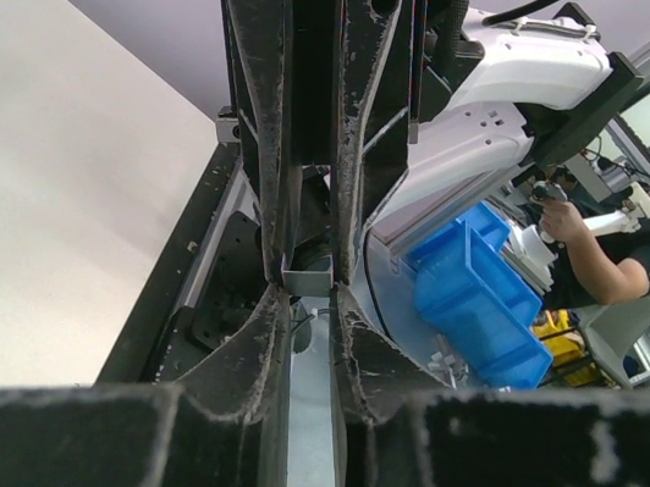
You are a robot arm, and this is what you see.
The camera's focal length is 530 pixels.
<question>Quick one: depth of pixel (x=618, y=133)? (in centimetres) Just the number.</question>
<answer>83.6</answer>
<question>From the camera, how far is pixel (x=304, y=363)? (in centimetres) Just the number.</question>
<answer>57.1</answer>
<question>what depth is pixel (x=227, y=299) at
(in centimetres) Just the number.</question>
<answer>51.4</answer>
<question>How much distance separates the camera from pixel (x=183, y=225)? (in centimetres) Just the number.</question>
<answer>55.3</answer>
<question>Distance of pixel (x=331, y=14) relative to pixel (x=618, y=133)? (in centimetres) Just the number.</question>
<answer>81.5</answer>
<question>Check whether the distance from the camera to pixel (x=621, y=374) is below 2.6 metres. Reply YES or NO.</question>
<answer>NO</answer>
